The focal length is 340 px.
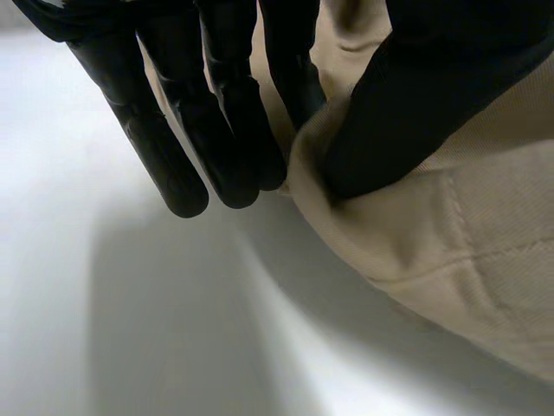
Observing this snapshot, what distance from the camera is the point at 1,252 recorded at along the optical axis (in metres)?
0.21

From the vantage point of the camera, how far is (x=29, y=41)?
0.50 metres
